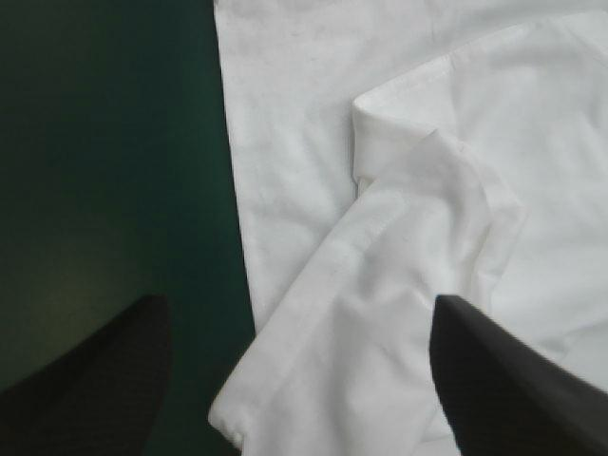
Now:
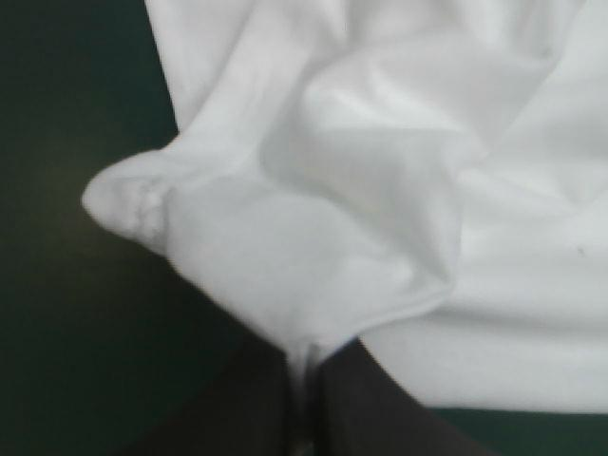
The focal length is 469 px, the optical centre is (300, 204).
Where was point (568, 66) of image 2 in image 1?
[509, 291]
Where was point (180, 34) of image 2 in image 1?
[261, 259]
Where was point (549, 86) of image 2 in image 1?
[498, 304]
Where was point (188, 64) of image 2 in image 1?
[264, 277]
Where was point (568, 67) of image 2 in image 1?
[509, 292]
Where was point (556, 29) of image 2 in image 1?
[498, 269]
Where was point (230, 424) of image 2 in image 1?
on the gripper
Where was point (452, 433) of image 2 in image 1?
on the gripper
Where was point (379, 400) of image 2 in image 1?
on the gripper
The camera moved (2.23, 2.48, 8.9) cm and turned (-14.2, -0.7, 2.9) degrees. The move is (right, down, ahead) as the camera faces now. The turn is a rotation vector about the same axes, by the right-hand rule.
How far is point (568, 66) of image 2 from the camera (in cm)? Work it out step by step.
Match in image 1: (509, 291)
Lens distortion: small
Without the rotation = (509, 291) rotated by (14.2, 0.7, -2.9) degrees = (515, 163)
Shift in y = 163 - 66 = 97 px
Pixels from centre = 163 - 204 = -41 px
Depth = (focal length * move down - pixels from centre * move ahead) / shift = (469 * 2.48 - (-41) * 8.9) / 97 = (1163.12 - (-364.9)) / 97 = 1528.02 / 97 = 15.8 cm
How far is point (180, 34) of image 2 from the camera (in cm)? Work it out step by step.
Match in image 1: (261, 259)
Lens distortion: small
Without the rotation = (261, 259) rotated by (14.2, 0.7, -2.9) degrees = (267, 144)
Shift in y = 144 - 34 = 110 px
Pixels from centre = 144 - 204 = -60 px
Depth = (focal length * move down - pixels from centre * move ahead) / shift = (469 * 2.48 - (-60) * 8.9) / 110 = (1163.12 - (-534)) / 110 = 1697.12 / 110 = 15.4 cm
